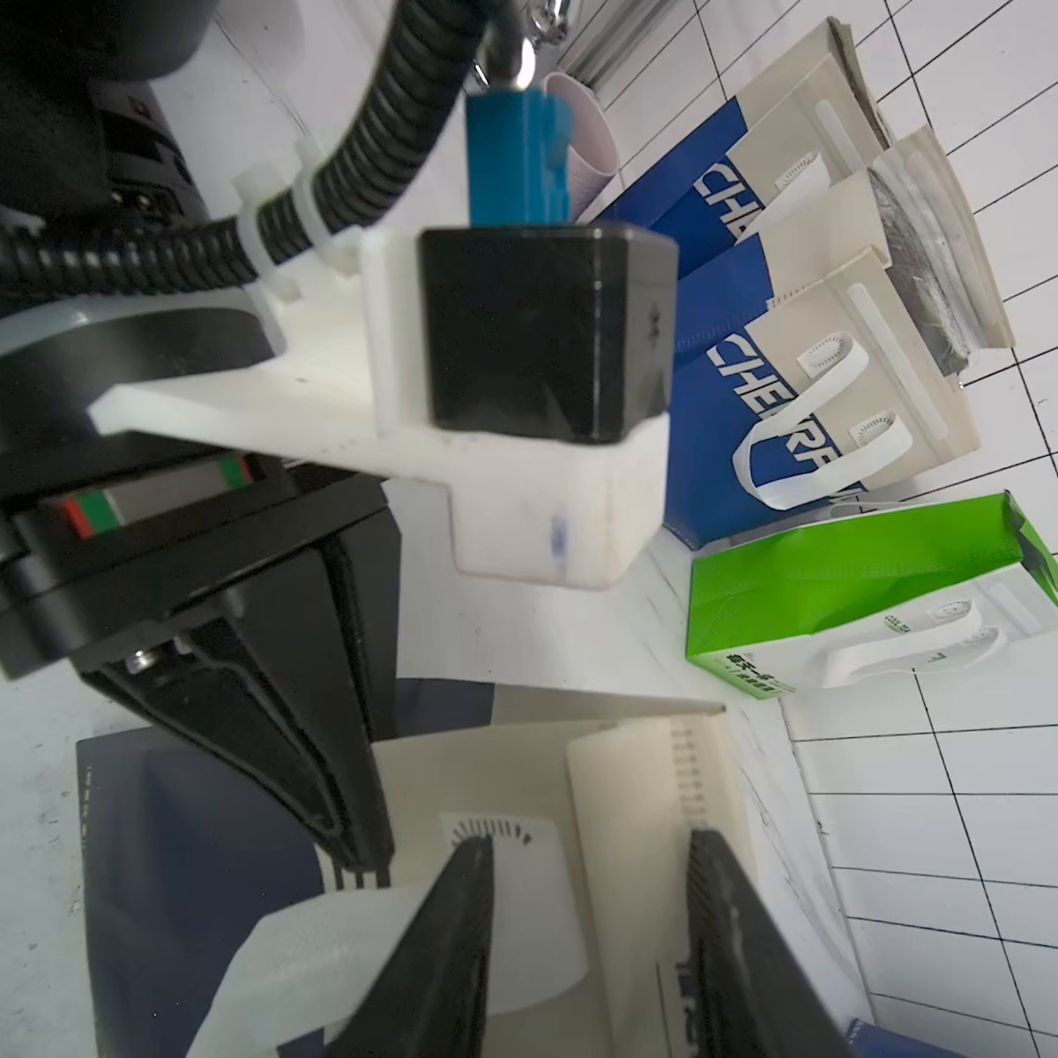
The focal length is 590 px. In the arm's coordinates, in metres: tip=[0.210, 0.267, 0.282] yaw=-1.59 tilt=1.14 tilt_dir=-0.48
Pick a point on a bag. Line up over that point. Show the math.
Bag: pixel (911, 589)
Spot straight below the gripper: (179, 858)
Error right in the picture ≈ 0.361 m
Error up in the picture ≈ 0.164 m
Picture right, in the arm's axes = (cos(yaw), sin(yaw)) = (cos(-1.59), sin(-1.59)) = (-0.019, -1.000)
Picture up, in the arm's axes = (-sin(yaw), cos(yaw)) = (1.000, -0.019)
Move = error right × picture right + error up × picture up = 0.361 × (-0.019, -1.000) + 0.164 × (1.000, -0.019) = (0.157, -0.364) m
Target = tip + move = (0.210, 0.267) + (0.157, -0.364) = (0.367, -0.097) m
Distance to move = √(0.157² + (-0.364)²) = 0.396 m
Lined up already (within 0.02 m)? 0.396 ≥ 0.02, so no
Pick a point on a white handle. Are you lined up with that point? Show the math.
White handle: pixel (888, 655)
Spot straight below the gripper: (179, 858)
Error right in the picture ≈ 0.385 m
Error up in the picture ≈ 0.130 m
Picture right, in the arm's axes = (cos(yaw), sin(yaw)) = (cos(-1.59), sin(-1.59)) = (-0.019, -1.000)
Picture up, in the arm's axes = (-sin(yaw), cos(yaw)) = (1.000, -0.019)
Move = error right × picture right + error up × picture up = 0.385 × (-0.019, -1.000) + 0.130 × (1.000, -0.019) = (0.123, -0.387) m
Target = tip + move = (0.210, 0.267) + (0.123, -0.387) = (0.333, -0.120) m
Distance to move = √(0.123² + (-0.387)²) = 0.406 m
Lined up (within 0.02 m)? 0.406 ≥ 0.02, so no
